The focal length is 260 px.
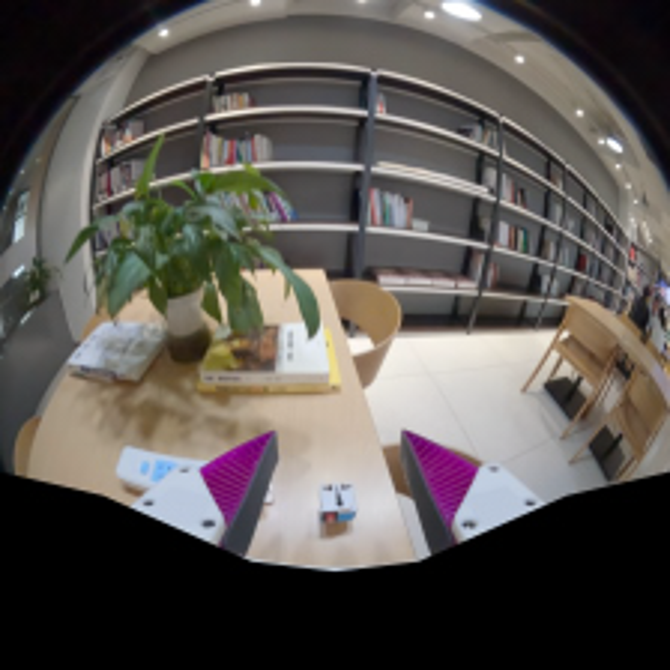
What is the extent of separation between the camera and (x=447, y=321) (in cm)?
224.5

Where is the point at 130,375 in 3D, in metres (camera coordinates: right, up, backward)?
(-0.363, -0.073, -0.349)

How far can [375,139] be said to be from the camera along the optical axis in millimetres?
1494

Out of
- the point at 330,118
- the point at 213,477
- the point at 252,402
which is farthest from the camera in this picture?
the point at 330,118

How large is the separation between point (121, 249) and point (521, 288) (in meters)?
3.02

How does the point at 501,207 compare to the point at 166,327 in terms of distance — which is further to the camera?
the point at 501,207

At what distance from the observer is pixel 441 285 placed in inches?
72.17

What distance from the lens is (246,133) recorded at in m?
1.35

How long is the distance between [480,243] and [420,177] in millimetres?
693

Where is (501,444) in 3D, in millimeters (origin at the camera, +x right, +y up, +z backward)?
(893, -594, -1108)

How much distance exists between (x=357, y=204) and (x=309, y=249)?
490 mm

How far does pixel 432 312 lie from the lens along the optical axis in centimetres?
234.0

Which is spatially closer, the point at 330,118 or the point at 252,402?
the point at 252,402

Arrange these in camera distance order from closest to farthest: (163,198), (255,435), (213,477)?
(213,477) → (255,435) → (163,198)

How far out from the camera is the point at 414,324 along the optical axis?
2.15 metres

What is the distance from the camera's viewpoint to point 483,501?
72 mm

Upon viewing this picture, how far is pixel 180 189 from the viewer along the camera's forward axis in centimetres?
147.6

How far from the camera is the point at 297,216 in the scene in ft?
5.70

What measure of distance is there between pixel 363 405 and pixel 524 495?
0.32 meters

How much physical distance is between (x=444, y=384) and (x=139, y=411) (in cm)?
159.6

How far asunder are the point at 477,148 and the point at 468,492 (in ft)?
7.28

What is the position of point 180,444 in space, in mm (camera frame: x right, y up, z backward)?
(-210, -149, -286)
